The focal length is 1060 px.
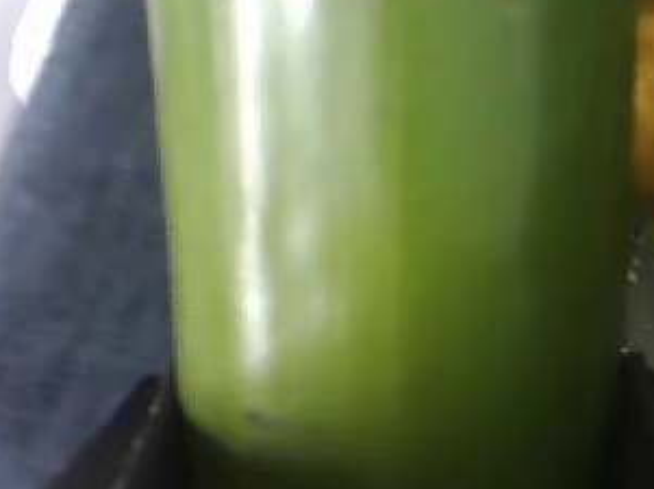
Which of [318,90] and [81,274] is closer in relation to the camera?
[318,90]

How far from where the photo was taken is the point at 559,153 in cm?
8.6

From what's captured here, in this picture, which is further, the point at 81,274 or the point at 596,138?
the point at 81,274

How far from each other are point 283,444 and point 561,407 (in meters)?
0.025

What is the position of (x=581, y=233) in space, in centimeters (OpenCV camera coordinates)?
(2.2, -0.1, 9.0)

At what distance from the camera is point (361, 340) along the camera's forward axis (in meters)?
0.087

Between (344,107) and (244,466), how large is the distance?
0.034 m

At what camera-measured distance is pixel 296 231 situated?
0.283 feet

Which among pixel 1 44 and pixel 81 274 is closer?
pixel 81 274

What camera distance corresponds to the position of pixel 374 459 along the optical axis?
0.090m

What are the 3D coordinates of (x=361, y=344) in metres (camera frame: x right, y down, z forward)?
(0.003, 0.008, 0.087)

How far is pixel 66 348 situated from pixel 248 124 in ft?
0.198

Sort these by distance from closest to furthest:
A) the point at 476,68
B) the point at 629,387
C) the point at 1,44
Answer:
the point at 476,68 → the point at 629,387 → the point at 1,44

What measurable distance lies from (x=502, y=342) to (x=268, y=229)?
2.2 centimetres

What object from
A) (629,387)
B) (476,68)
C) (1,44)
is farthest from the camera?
(1,44)

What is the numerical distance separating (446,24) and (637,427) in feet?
0.146

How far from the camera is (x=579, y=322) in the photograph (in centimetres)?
9.3

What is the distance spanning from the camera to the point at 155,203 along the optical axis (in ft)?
0.414

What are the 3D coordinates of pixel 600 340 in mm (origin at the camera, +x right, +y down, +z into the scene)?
(25, 9, 97)

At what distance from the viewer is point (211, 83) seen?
0.087 metres

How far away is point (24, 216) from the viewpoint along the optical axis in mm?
129

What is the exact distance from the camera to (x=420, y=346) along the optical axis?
0.087 meters
